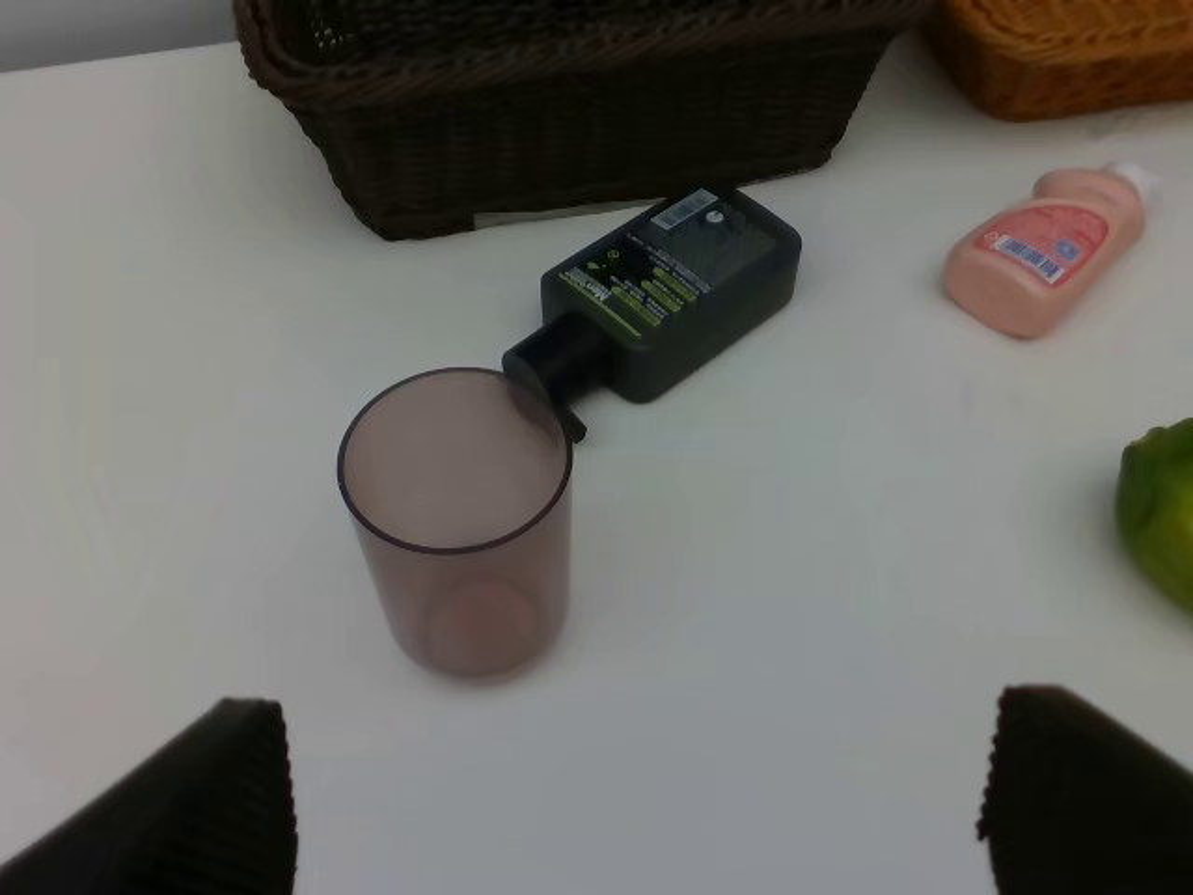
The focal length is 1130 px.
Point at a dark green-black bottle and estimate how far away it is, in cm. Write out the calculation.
Pixel: (673, 288)
Edge pixels: (607, 235), (697, 370)
Size in pixels = √((697 - 607)² + (370 - 235)²) = 162 px
Real size ≈ 6.8 cm
Distance from the camera = focal length × real size / size in pixels = 1130 × 6.8 / 162 = 47.4 cm
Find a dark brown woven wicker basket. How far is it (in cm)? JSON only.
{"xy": [599, 131], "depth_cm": 50.2}
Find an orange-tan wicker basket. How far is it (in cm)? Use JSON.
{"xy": [1061, 64], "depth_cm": 53.9}
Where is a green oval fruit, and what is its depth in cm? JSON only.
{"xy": [1160, 511], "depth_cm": 39.5}
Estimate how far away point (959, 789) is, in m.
0.371
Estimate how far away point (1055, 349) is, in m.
0.495
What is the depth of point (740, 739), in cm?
38.2
